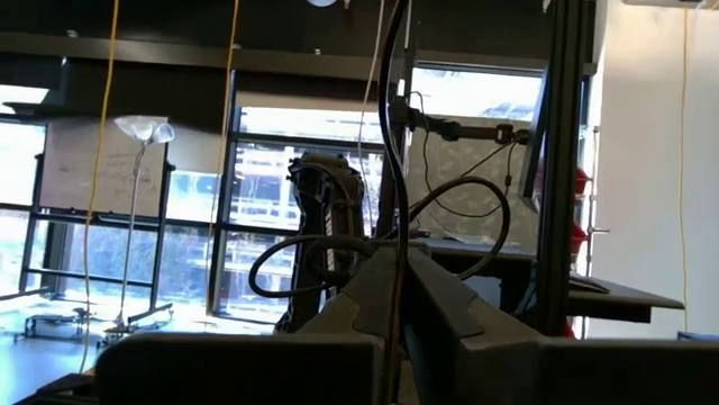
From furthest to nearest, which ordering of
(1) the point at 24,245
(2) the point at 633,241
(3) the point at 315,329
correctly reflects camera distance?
(1) the point at 24,245, (2) the point at 633,241, (3) the point at 315,329

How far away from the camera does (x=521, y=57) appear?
10.920ft

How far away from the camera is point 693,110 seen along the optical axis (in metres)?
2.511

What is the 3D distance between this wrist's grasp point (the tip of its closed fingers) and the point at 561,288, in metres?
0.492

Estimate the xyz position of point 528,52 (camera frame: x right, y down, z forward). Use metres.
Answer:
(1.528, -1.417, 3.331)

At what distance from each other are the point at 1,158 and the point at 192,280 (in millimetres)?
1847

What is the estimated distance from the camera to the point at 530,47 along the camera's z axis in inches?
131.28

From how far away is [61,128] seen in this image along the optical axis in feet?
10.004

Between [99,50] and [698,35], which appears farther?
[99,50]

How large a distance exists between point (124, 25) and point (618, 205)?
4216 millimetres

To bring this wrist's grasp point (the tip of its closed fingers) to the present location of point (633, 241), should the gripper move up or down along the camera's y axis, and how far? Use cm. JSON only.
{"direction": "down", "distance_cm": 21.8}

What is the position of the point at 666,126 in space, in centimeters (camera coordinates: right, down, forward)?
(211.7, -55.3, 250.7)

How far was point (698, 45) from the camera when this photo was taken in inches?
100.55

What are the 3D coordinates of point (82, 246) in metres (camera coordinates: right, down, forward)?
(-2.383, 0.347, 3.060)

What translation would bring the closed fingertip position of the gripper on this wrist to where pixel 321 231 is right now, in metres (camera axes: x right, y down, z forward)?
(-0.066, 0.015, 0.384)

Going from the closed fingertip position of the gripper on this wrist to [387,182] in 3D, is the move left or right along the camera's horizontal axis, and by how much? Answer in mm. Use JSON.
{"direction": "right", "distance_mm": 56}

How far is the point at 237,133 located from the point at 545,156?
3059 mm

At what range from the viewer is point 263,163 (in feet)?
10.538

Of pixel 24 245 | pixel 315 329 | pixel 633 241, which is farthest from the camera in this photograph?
pixel 24 245

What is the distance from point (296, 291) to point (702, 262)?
306.2 cm

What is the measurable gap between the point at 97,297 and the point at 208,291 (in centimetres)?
92.1

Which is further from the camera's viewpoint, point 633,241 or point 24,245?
point 24,245

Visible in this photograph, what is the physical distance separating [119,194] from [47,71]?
123.1 centimetres

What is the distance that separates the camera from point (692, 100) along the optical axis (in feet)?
8.264

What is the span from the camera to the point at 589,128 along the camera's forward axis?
257.7 cm

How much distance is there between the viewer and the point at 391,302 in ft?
0.237
